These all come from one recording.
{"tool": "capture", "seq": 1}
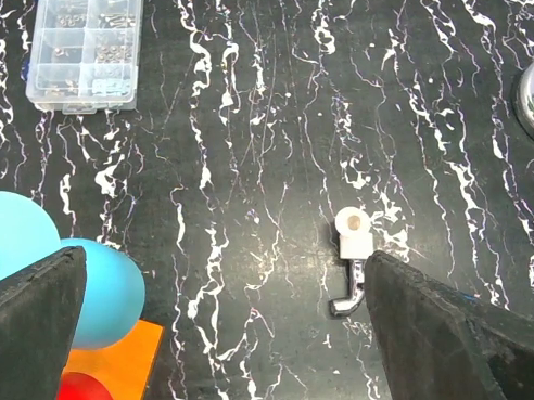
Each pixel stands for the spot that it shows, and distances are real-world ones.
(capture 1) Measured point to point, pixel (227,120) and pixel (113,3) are 21.8 cm apart.
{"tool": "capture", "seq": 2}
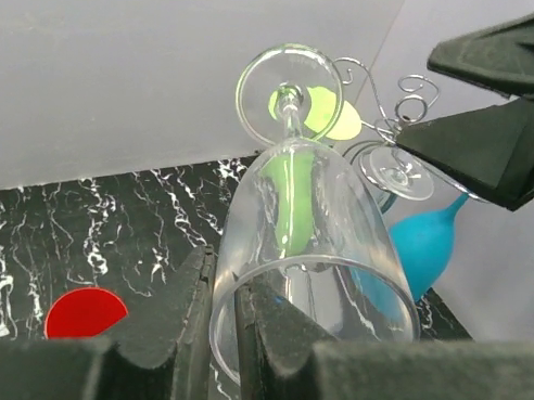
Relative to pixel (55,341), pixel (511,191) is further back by 25.8 cm.
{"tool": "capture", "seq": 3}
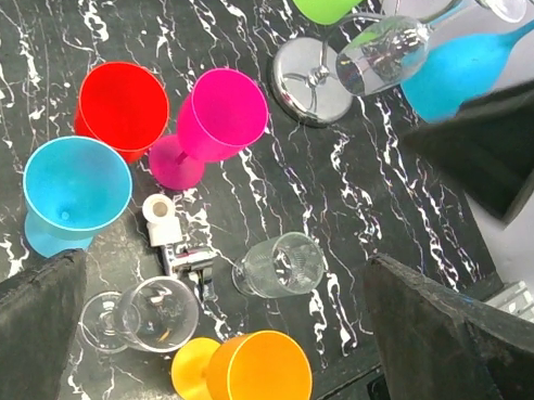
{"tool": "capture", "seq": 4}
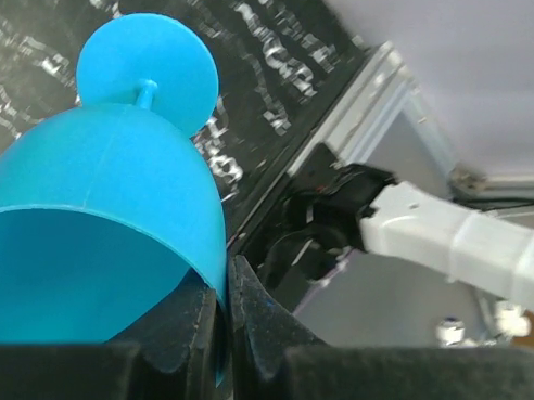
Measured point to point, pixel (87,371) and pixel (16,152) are 10.1 cm apart.
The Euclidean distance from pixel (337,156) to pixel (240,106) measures 16.1 cm.
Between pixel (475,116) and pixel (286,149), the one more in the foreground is pixel (286,149).
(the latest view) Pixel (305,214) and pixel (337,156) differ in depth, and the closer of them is pixel (305,214).
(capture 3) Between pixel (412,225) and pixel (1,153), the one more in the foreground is pixel (1,153).
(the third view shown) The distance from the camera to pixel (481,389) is 8.4 cm.
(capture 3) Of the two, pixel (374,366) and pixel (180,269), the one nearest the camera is pixel (180,269).
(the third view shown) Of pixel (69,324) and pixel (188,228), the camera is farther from pixel (188,228).
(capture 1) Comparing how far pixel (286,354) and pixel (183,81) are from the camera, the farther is pixel (183,81).
